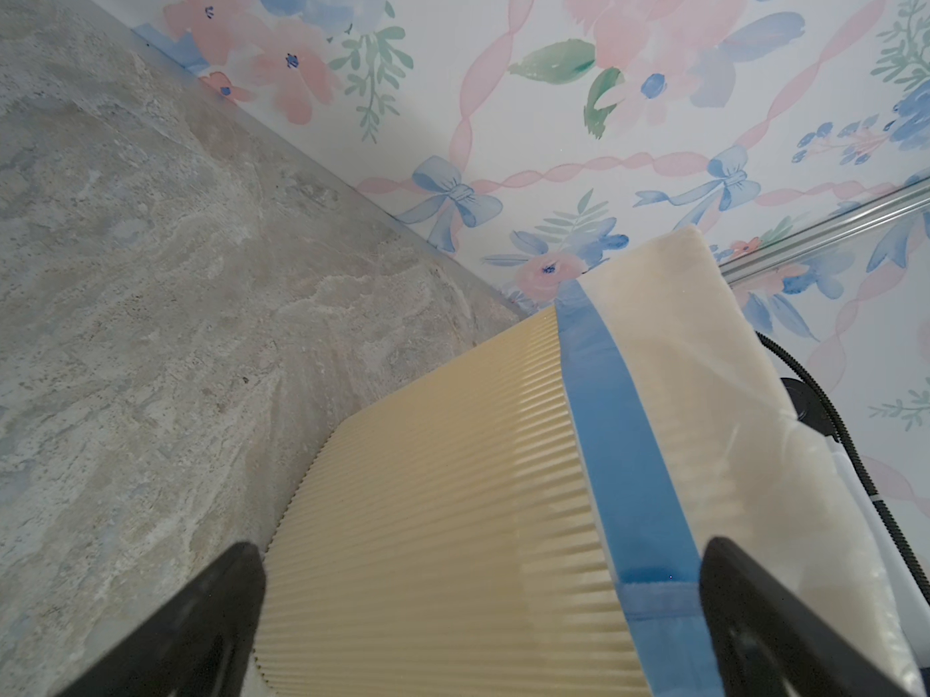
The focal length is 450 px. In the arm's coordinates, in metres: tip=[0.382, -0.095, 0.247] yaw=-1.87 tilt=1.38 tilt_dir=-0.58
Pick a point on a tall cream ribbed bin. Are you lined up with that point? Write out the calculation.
Tall cream ribbed bin: pixel (440, 486)
Where the gripper would land if it went straight down: (49, 662)
Gap right in the picture ≈ 0.080 m
Gap up in the picture ≈ 0.063 m
Picture right, in the arm's axes = (cos(yaw), sin(yaw)) = (cos(-1.87), sin(-1.87)) = (-0.295, -0.956)
Picture up, in the arm's axes = (-sin(yaw), cos(yaw)) = (0.956, -0.295)
Move = gap right · picture right + gap up · picture up = 0.080 · (-0.295, -0.956) + 0.063 · (0.956, -0.295) = (0.037, -0.095) m
Goal = tip + move = (0.382, -0.095) + (0.037, -0.095) = (0.419, -0.190) m
Length of the move = √(0.037² + (-0.095)²) = 0.102 m
Lined up (within 0.02 m)? 0.102 ≥ 0.02, so no
